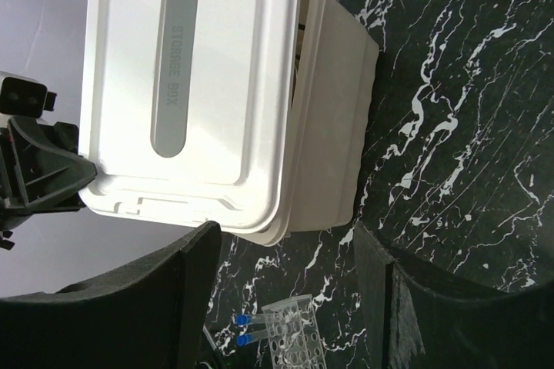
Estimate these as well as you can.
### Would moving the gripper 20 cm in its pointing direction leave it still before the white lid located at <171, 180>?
No.

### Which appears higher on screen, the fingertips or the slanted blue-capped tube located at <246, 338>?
The fingertips.

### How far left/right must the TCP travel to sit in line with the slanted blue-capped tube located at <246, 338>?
6.6 cm to the left.

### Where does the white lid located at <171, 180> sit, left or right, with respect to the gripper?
Left.

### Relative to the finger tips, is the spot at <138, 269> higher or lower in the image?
Lower.

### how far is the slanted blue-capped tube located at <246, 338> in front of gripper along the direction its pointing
4.9 cm.

